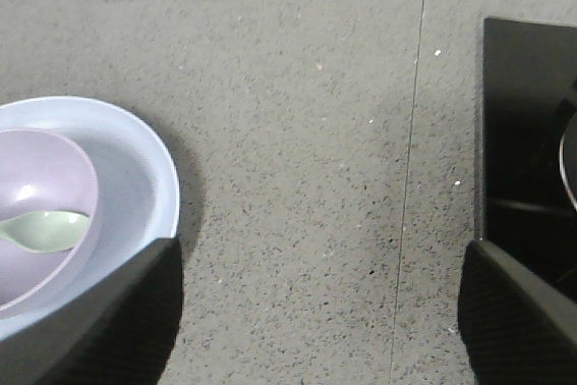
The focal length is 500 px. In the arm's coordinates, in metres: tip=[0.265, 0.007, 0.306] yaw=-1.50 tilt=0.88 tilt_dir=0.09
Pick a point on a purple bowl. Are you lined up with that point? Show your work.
Purple bowl: at (46, 170)
Where the gripper would land if lowered straight down: (327, 374)
Offset right in the image ~ -0.216 m
Offset up in the image ~ 0.143 m
Image right, in the arm's axes = (cos(yaw), sin(yaw)) = (cos(-1.50), sin(-1.50)) = (0.071, -0.997)
Image up, in the arm's axes = (-sin(yaw), cos(yaw)) = (0.997, 0.071)
Move = offset right * image right + offset up * image up = -0.216 * (0.071, -0.997) + 0.143 * (0.997, 0.071) = (0.127, 0.226) m
Target = tip + move = (0.265, 0.007) + (0.127, 0.226) = (0.392, 0.233) m
Distance to move = sqrt(0.127**2 + 0.226**2) = 0.259 m
Lined up (within 0.02 m)? 0.259 >= 0.02, so no
